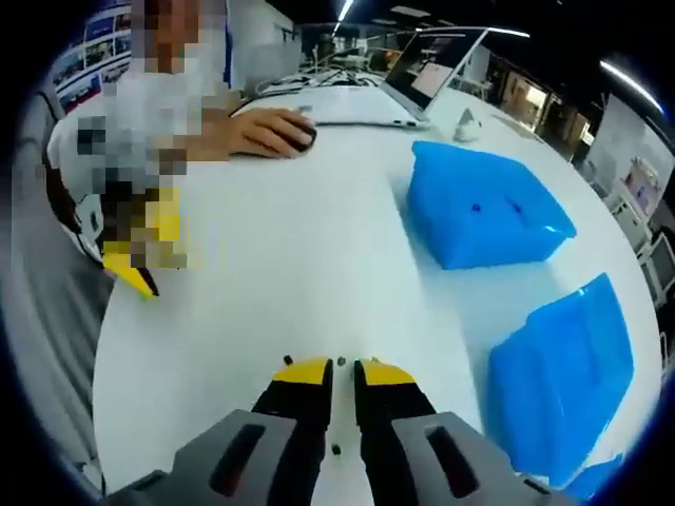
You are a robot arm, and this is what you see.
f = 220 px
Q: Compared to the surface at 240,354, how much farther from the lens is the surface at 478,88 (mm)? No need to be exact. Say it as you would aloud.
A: Two thousand four hundred fifty-two millimetres.
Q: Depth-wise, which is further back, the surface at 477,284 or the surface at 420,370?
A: The surface at 477,284.
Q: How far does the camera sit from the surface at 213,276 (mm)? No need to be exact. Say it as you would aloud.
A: One hundred fifty-four millimetres.
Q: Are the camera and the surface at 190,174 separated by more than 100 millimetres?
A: Yes.
